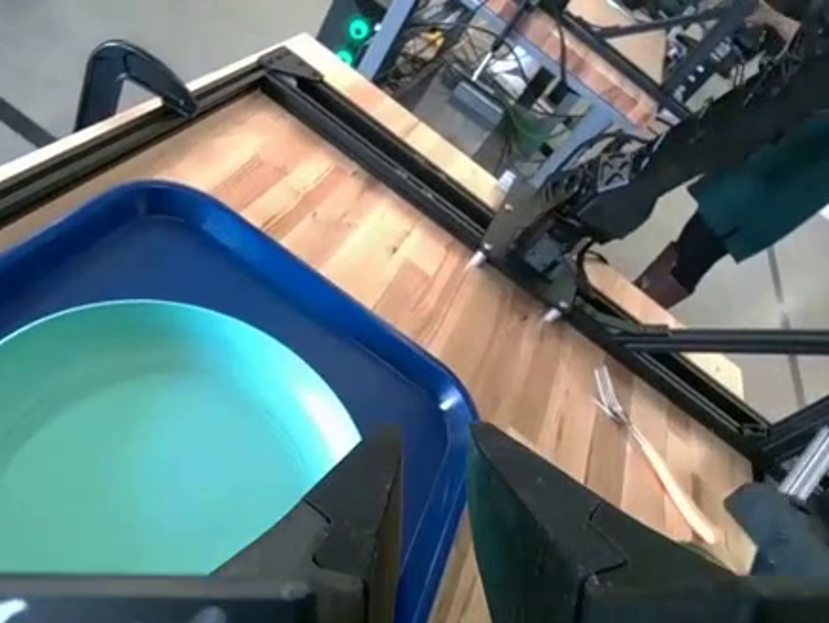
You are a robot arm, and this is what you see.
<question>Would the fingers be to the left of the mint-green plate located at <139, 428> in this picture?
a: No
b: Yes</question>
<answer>a</answer>
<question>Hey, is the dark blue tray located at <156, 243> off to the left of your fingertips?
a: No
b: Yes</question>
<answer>b</answer>
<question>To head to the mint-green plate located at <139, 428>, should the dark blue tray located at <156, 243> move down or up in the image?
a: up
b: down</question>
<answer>b</answer>
